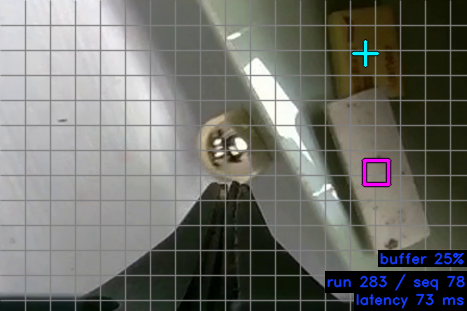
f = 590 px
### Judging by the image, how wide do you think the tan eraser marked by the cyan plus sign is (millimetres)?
About 24 mm

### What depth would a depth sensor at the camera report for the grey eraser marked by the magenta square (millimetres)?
About 195 mm

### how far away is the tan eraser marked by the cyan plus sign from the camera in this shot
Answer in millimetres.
About 204 mm

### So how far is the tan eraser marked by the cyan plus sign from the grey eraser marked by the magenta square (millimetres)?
About 42 mm

